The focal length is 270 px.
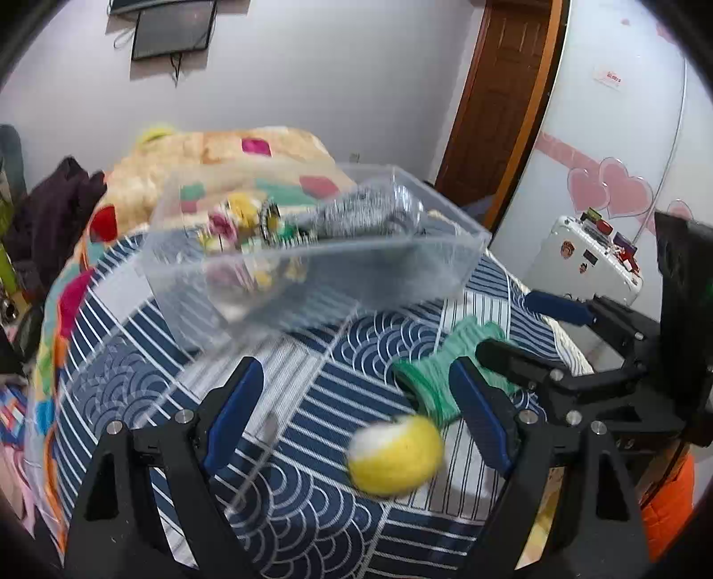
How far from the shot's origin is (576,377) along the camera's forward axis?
0.08 m

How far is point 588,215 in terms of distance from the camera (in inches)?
25.38

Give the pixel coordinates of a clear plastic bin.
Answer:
(312, 285)

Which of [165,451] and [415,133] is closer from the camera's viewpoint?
[165,451]

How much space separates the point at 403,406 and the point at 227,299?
12.7cm

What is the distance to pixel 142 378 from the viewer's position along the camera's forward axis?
13.1 cm

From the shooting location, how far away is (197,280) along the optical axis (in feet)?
0.41

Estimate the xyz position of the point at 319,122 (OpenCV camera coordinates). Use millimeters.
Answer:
(-232, -1019, 1456)

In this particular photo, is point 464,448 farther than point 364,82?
No

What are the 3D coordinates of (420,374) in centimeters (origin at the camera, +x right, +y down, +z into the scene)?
(3.8, 5.3, 16.0)

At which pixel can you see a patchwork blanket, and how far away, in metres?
(214, 156), 0.566 metres

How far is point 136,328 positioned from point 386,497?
0.20 m

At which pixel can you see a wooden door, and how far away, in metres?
(504,98), 1.432 metres

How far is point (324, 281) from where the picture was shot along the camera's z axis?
16.9 centimetres

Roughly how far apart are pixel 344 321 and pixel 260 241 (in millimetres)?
86

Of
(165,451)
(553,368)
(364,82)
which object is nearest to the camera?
(165,451)

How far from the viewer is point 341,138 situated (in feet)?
5.31

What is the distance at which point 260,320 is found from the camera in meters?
0.17

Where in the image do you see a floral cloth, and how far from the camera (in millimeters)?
[241,218], 181 millimeters

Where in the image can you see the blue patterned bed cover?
(285, 508)

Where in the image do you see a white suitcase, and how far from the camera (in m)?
(588, 263), 0.584 m

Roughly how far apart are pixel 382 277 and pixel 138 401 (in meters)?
0.19

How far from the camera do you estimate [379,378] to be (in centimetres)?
17.8
